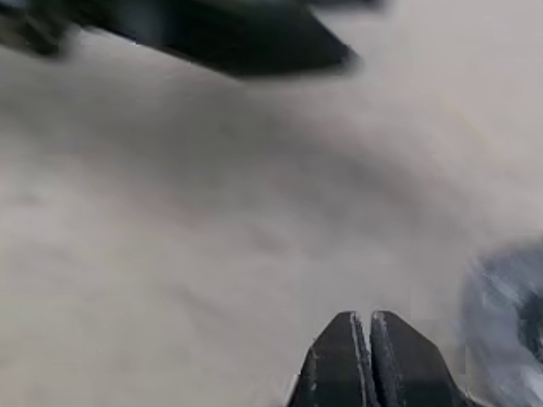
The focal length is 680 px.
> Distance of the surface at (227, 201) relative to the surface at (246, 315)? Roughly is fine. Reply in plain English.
The surface at (246, 315) and the surface at (227, 201) are 42 mm apart.
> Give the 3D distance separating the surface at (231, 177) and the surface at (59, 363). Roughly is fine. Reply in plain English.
Taking depth into account, the surface at (231, 177) and the surface at (59, 363) are 81 mm apart.
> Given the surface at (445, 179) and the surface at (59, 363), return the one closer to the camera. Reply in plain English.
Between the surface at (445, 179) and the surface at (59, 363), the one more in the foreground is the surface at (59, 363).
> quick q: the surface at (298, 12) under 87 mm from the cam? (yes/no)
No.
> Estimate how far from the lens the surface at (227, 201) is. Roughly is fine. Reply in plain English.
The depth of the surface at (227, 201) is 218 mm.
